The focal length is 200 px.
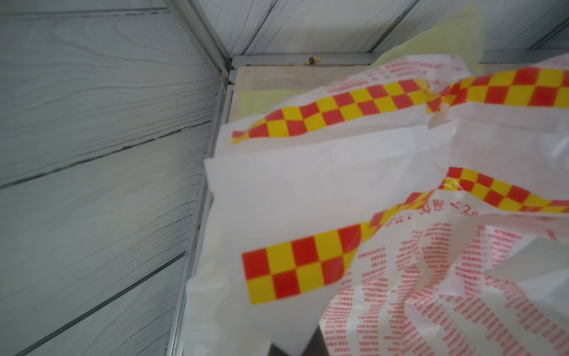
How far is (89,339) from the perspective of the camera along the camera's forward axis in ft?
0.732

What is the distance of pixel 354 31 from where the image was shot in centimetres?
27.6

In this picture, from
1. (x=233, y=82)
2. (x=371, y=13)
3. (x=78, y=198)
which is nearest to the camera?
(x=78, y=198)

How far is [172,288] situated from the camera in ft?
1.079

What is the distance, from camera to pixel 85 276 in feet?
0.705

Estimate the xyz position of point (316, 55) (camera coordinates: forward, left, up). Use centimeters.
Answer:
(31.8, -4.2, 19.7)

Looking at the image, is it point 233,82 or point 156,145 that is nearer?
point 156,145

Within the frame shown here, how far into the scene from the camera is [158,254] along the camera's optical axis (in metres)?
0.297

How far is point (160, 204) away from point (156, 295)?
131mm

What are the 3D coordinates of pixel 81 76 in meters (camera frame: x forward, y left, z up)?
(0.208, 0.218, 0.109)

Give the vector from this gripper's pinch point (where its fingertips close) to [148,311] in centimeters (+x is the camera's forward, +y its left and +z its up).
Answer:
(19.4, 20.8, -11.8)

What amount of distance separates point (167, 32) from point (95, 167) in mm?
192

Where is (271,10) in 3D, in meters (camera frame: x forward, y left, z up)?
(0.260, 0.025, 0.215)

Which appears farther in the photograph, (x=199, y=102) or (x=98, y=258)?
(x=199, y=102)

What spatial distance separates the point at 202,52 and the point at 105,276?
0.310 m

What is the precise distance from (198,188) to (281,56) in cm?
25.4

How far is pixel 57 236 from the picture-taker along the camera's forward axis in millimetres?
195

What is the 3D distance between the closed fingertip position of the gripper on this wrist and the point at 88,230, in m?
0.252

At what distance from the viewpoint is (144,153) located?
267 millimetres

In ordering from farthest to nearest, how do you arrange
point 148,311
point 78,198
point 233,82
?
point 233,82 > point 148,311 > point 78,198

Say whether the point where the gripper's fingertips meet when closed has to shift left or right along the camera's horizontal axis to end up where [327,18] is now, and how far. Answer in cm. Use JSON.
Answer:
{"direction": "right", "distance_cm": 4.8}

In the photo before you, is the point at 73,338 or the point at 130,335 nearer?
the point at 73,338

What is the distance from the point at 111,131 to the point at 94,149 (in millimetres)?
27

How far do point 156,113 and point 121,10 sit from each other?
4.11 inches

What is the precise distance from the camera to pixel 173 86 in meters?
0.293

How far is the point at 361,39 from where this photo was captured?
286mm

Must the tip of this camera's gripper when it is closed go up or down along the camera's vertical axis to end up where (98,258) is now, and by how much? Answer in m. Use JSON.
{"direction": "down", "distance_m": 0.025}
